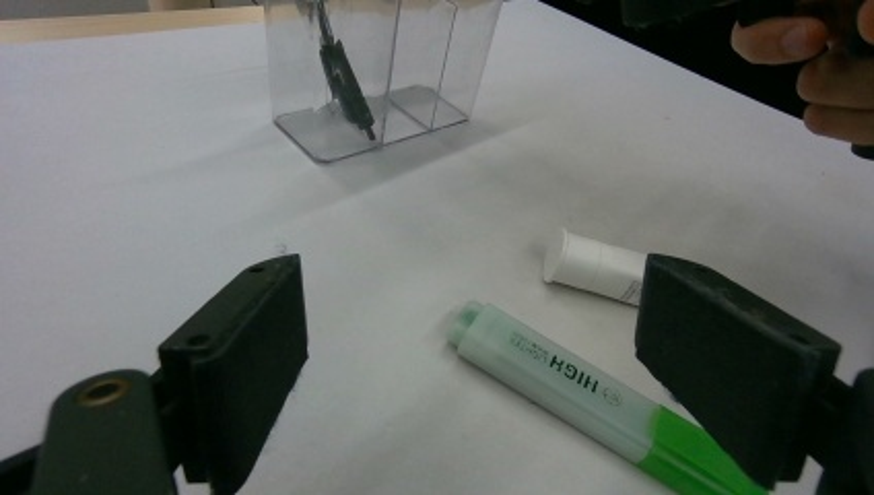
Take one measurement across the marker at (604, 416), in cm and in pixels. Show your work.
Real span ~ 2.2 cm
Edge pixels: (592, 437), (623, 386)
Apparent span = sqrt((623 - 592)**2 + (437 - 386)**2) = 60 px
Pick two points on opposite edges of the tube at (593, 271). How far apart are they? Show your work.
Real span ~ 2.3 cm
Edge pixels: (588, 291), (602, 244)
Apparent span = sqrt((602 - 588)**2 + (291 - 244)**2) = 49 px
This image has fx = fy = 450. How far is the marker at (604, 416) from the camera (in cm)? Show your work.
Distance = focal length * real span / apparent span = 450 * 2.2 / 60 = 16.5 cm
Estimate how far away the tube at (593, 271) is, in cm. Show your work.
Distance = focal length * real span / apparent span = 450 * 2.3 / 49 = 21.1 cm
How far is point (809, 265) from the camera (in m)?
0.274
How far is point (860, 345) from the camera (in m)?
0.229
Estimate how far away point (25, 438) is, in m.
0.123
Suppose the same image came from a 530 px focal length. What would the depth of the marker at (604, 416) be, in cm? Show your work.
Distance = focal length * real span / apparent span = 530 * 2.2 / 60 = 19.4 cm
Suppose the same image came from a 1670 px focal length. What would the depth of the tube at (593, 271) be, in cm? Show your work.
Distance = focal length * real span / apparent span = 1670 * 2.3 / 49 = 78.4 cm
